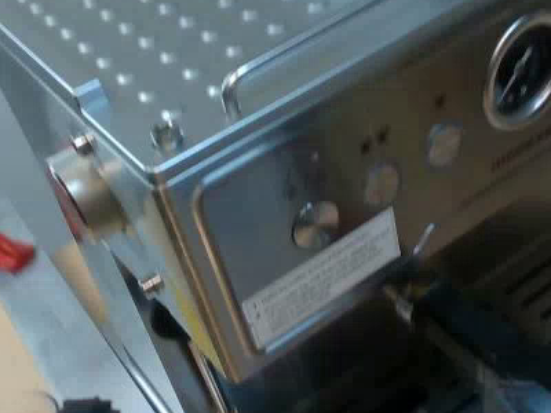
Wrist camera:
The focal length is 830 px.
- I'd like to know how much farther the handle at 482,335 is than the spot at pixel 263,88 from where the camera is. Answer in inches.
- 2.4 inches
- Which one is farther, camera-wise: the spot at pixel 81,296 or the spot at pixel 316,303?
- the spot at pixel 81,296
- I want to know how far the espresso machine at 289,94 is from the camera. Answer in inches.
- 10.9 inches
- Distance of the spot at pixel 283,43 from the lens? Answer in inches.
- 11.9 inches
- Say the depth of the spot at pixel 156,318. Answer in inches.
- 16.4 inches
- How far is the spot at pixel 132,329 from where the picture was taken? Answer in inches.
- 19.5 inches
